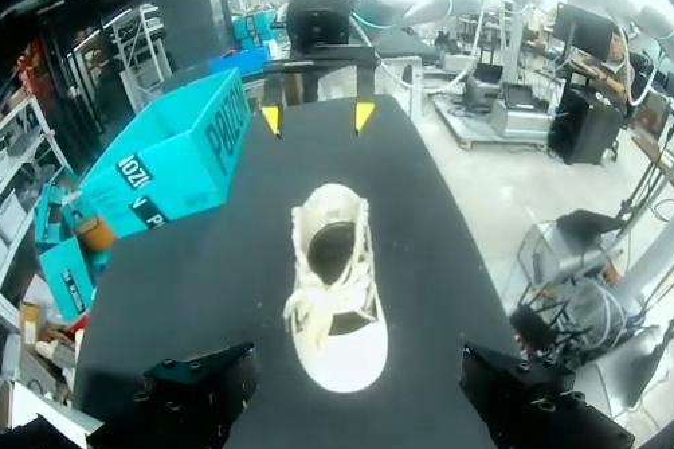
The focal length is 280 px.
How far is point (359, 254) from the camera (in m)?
0.264
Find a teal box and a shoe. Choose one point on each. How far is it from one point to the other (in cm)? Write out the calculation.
Teal box: pixel (168, 167), depth ≈ 37.0 cm
Shoe: pixel (332, 313), depth ≈ 25.1 cm
Difference across the image ≈ 34.0 cm
Depth difference = 37.0 - 25.1 = 11.9 cm
Distance = sqrt(difference across the image^2 + depth difference^2) = sqrt(34.0^2 + 11.9^2) = 36.0 cm
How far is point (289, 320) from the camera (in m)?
0.281
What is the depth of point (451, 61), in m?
2.482
